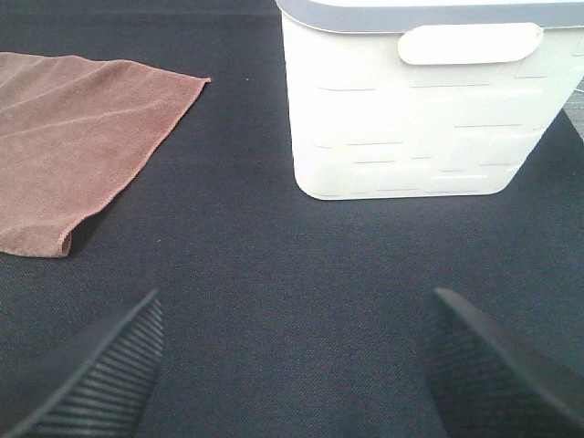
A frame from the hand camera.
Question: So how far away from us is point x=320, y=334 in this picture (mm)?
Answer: 335

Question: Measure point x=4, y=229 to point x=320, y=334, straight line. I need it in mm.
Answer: 275

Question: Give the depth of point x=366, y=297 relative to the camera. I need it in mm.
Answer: 354

